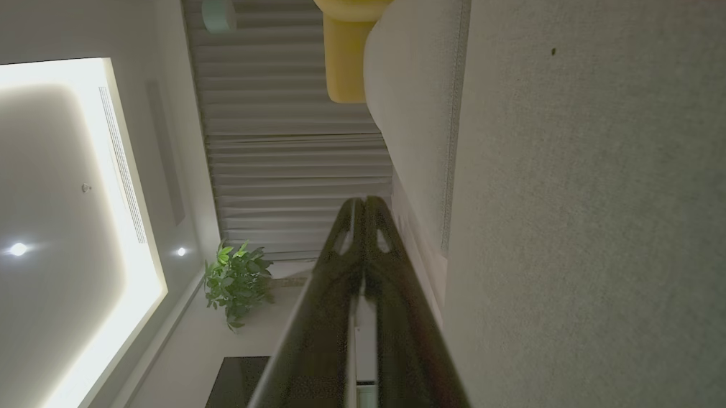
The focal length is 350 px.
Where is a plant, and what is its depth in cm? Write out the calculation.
Pixel: (236, 278)
Endpoints: (208, 303), (264, 259)
Apparent span = sqrt((264 - 208)^2 + (303 - 259)^2) = 71 px
Physical span ≈ 72.9 cm
Distance = focal length * physical span / apparent span = 350 * 72.9 / 71 = 359.4 cm
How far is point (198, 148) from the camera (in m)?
3.778
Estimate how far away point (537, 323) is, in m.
0.217
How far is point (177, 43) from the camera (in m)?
3.409
